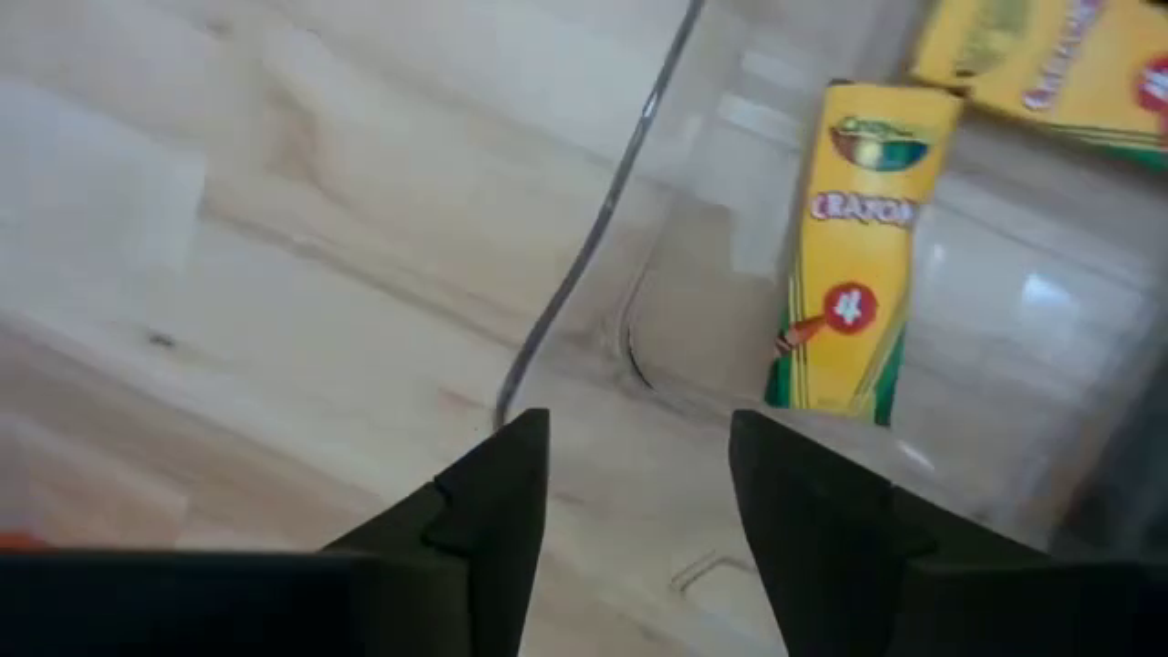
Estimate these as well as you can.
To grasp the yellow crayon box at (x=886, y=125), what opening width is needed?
Around 3.4 centimetres.
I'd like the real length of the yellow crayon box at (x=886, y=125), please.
Around 9.6 centimetres.
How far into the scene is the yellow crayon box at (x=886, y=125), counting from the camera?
Around 17.3 centimetres.
